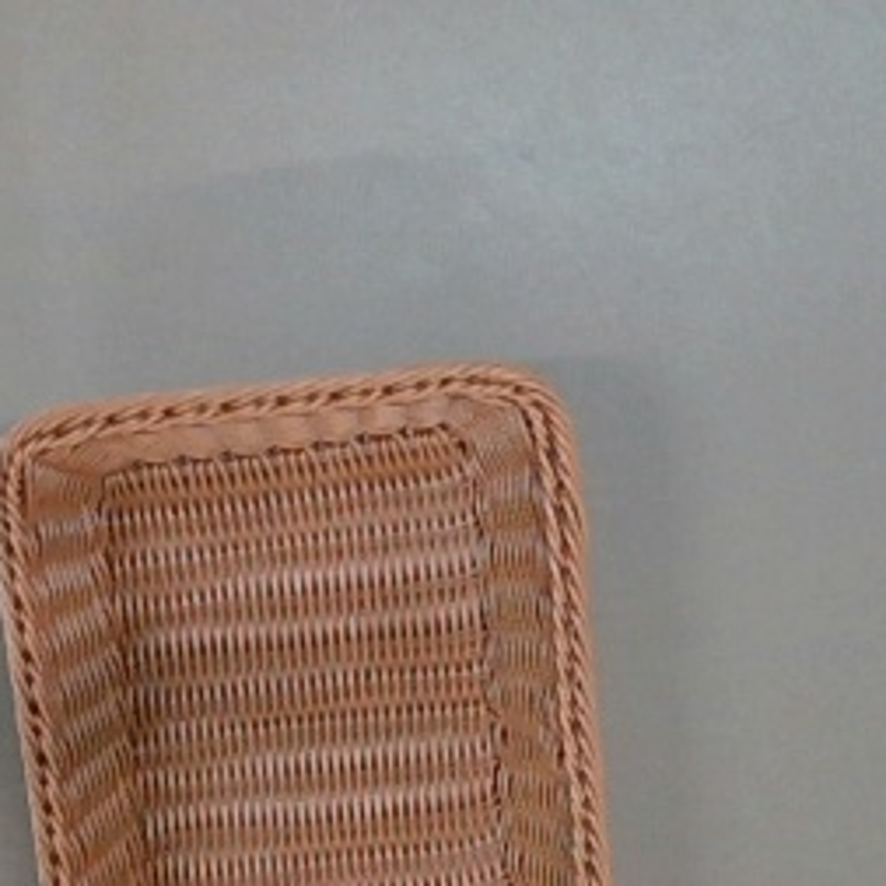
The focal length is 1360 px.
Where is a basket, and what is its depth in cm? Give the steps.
Pixel: (292, 604)
Edges: (34, 795), (591, 737)
Apparent size = √((591 - 34)² + (795 - 737)²) = 560 px
Real size ≈ 23.7 cm
Distance = focal length · real size / apparent size = 1360 · 23.7 / 560 = 57.6 cm
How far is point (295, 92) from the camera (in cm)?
59.9
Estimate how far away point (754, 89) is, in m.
0.59
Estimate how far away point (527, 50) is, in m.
0.59
